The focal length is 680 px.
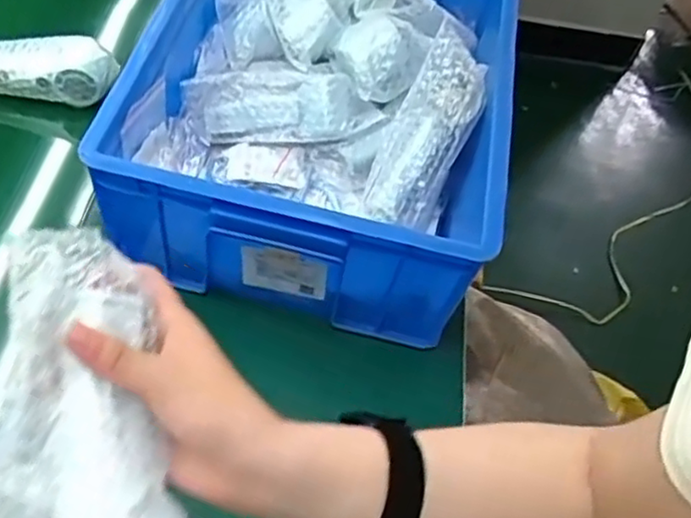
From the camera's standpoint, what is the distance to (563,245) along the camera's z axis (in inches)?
74.67

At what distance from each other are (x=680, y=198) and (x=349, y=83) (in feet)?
4.833

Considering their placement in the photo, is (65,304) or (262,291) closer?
(65,304)

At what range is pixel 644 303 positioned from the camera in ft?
5.460

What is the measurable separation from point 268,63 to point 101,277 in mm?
504

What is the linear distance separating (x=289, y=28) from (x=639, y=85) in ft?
5.410

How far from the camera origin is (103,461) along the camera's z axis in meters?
0.275

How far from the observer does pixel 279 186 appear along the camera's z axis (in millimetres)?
684

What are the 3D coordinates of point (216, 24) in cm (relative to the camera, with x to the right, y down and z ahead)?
(-14.6, -26.0, 75.3)

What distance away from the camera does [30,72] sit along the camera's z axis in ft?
2.478

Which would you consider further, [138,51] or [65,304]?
[138,51]

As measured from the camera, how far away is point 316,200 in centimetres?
68.8

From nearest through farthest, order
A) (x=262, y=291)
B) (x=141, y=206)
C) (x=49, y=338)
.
1. (x=49, y=338)
2. (x=141, y=206)
3. (x=262, y=291)

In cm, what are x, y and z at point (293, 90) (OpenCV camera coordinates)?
(-5.5, -16.9, 69.0)

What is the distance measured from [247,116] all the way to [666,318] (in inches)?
51.23

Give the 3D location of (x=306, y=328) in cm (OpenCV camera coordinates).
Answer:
(-4.3, 7.4, 71.3)

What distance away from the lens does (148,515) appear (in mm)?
274

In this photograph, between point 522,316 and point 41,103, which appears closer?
point 41,103

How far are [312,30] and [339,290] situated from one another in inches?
11.44

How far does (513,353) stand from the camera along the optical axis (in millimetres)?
1162

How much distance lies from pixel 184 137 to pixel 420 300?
30.8 cm

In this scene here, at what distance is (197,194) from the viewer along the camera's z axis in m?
0.533

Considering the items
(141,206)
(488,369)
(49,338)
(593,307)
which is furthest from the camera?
(593,307)
